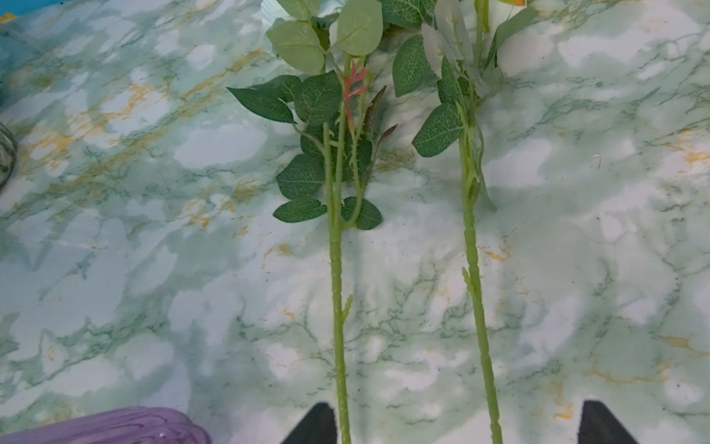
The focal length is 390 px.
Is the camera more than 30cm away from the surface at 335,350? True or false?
False
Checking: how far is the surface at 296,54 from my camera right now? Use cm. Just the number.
28.0
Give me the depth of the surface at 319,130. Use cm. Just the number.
27.9
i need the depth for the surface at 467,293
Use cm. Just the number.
21.1
